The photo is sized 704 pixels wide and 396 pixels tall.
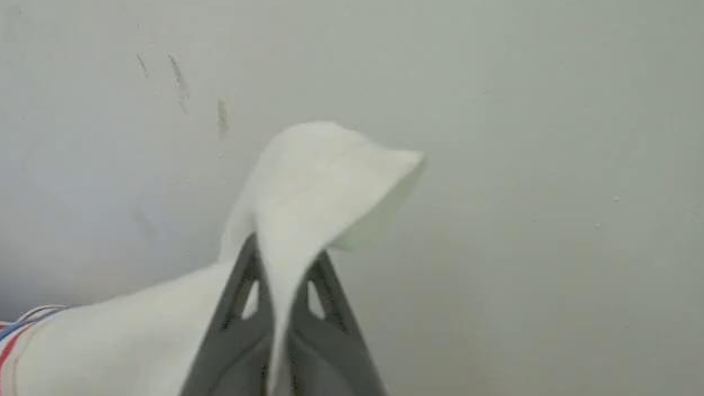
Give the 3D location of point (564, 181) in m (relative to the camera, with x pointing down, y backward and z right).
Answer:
(-0.005, -0.187, 0.068)

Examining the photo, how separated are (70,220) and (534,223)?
0.623 ft

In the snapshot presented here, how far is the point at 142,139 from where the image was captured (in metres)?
0.20

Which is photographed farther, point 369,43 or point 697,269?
point 697,269

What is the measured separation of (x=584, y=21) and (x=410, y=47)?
0.05 meters

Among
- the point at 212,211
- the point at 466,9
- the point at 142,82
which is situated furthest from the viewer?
the point at 212,211

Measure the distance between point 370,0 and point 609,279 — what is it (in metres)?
0.13

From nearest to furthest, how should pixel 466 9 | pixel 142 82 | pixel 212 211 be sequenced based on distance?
pixel 466 9 → pixel 142 82 → pixel 212 211

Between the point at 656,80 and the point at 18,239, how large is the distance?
26.3cm

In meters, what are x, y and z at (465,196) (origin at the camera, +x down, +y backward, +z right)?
(0.000, -0.196, 0.038)

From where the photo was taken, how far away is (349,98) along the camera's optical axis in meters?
0.18

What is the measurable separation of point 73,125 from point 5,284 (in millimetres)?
119

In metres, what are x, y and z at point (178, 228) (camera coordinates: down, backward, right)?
(0.013, -0.225, -0.073)

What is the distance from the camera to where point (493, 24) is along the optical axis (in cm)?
16.2

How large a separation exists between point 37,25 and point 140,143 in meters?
0.06

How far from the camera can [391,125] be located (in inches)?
7.25

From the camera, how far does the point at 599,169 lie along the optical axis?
0.601 feet

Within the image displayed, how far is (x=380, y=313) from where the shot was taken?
0.767 ft

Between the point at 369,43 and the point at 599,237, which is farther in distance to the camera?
the point at 599,237

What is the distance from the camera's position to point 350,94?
0.593ft

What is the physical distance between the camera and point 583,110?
173 millimetres

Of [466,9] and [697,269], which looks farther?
[697,269]

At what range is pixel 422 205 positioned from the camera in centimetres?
20.2
